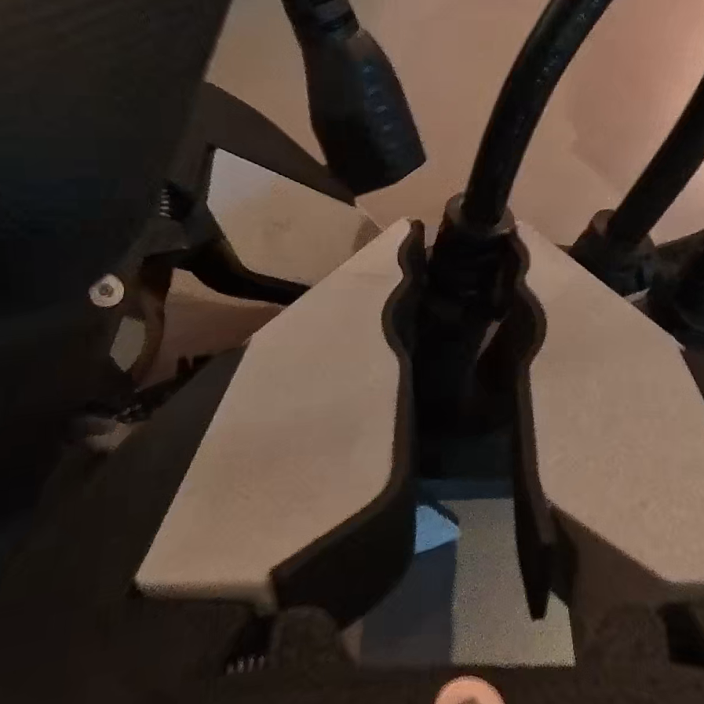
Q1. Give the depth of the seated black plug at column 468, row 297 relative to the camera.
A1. about 128 millimetres

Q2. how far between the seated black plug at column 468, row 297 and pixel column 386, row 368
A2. about 43 millimetres

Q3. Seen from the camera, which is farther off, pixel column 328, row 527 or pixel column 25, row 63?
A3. pixel column 328, row 527

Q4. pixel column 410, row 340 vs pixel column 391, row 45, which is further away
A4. pixel column 391, row 45

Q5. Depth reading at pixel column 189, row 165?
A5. about 133 millimetres

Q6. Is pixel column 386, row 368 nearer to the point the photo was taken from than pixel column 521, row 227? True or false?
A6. true

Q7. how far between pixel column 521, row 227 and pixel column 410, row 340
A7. about 33 millimetres

